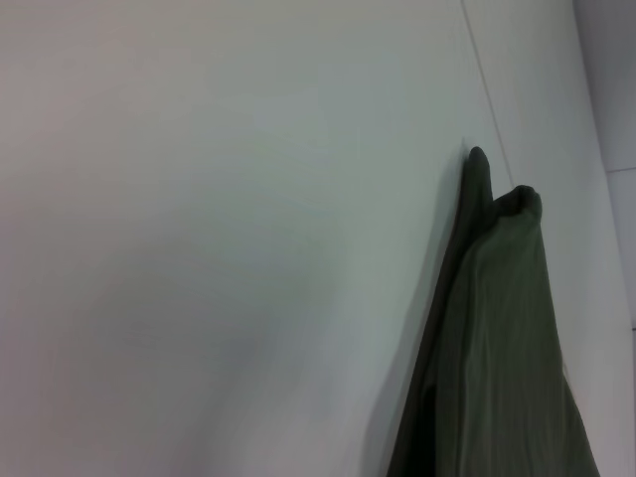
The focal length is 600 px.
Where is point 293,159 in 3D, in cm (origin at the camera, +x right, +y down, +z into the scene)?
(-0.6, -2.7, 19.3)

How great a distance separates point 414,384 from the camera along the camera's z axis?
259 mm

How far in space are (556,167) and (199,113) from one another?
0.538 metres

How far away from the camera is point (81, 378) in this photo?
11.7cm

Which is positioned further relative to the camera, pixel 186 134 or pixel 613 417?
pixel 613 417

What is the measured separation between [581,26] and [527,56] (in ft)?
1.459

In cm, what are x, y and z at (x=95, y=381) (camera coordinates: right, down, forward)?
(-4.2, 2.7, 11.9)

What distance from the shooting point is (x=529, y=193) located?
0.342 m

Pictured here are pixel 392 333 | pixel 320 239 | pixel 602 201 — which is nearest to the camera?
pixel 320 239

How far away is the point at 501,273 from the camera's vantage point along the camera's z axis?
0.315m

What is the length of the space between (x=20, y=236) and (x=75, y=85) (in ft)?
0.111

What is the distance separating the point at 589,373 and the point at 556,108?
0.289 m

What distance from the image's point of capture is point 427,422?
253mm

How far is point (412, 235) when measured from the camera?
0.900ft

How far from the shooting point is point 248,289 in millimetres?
165

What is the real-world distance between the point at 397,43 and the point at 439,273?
0.366 ft

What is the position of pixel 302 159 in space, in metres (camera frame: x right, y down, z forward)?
(-0.003, -0.027, 0.198)

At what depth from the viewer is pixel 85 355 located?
4.66 inches

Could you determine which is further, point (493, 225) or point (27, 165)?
point (493, 225)

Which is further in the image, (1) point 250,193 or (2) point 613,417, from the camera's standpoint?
(2) point 613,417

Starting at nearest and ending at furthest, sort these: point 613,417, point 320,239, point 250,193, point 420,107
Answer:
point 250,193 → point 320,239 → point 420,107 → point 613,417

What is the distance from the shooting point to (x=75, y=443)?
0.374 ft

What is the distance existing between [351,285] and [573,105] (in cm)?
67.2
